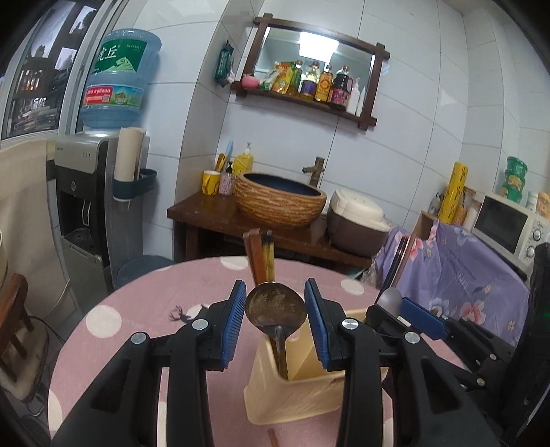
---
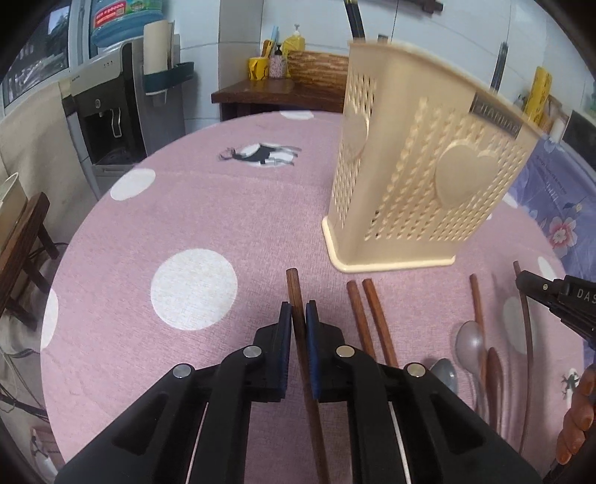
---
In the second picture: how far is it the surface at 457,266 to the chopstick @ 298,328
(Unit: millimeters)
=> 174
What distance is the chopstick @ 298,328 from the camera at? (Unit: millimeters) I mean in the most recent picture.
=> 126
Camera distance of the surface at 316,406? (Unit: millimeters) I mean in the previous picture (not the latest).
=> 177
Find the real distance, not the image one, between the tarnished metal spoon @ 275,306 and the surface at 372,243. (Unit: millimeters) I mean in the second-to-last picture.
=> 668
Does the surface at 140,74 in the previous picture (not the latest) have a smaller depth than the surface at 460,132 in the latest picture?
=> no
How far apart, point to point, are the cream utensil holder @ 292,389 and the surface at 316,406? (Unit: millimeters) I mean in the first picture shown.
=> 109
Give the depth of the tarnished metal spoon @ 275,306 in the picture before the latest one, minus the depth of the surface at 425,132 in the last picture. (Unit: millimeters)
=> 27
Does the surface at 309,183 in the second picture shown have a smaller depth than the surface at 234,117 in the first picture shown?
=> yes
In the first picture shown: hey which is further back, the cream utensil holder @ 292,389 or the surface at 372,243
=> surface at 372,243
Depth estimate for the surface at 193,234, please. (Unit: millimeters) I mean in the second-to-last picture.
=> 759
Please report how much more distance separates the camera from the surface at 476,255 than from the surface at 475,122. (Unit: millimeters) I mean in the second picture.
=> 124
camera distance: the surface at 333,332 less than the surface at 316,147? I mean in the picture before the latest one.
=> yes
